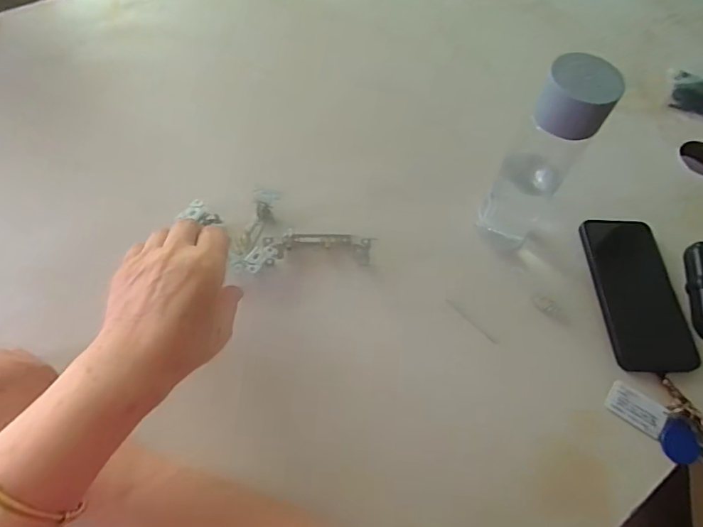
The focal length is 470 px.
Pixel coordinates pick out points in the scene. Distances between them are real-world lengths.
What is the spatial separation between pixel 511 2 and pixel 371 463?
699 mm

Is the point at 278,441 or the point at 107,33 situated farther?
the point at 107,33

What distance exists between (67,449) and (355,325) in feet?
0.829

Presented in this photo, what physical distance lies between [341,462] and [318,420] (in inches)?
1.62

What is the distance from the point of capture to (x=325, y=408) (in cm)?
43.7

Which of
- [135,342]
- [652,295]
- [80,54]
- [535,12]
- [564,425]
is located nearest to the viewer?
[135,342]

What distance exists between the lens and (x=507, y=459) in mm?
380

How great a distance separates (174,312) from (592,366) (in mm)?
363

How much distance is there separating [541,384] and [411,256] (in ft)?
0.549

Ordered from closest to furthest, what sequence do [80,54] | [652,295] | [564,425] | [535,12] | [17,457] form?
[17,457]
[564,425]
[652,295]
[80,54]
[535,12]

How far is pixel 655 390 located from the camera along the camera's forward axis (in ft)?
1.401

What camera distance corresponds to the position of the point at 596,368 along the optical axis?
0.432 metres

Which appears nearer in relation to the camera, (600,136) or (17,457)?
(17,457)

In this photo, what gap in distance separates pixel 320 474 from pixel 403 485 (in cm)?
7.6

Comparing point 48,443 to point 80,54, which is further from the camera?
point 80,54

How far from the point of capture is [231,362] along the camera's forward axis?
45.5 centimetres

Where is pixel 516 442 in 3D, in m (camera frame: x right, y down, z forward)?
(0.136, 0.149, 0.391)

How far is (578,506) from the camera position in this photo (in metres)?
0.372

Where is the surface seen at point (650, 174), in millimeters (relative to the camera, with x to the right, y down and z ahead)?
(378, -113, 598)

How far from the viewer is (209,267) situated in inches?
13.19

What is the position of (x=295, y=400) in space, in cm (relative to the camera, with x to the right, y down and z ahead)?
(-5.3, 12.9, 44.5)

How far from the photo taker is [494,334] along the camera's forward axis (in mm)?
446

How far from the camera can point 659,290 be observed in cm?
48.2
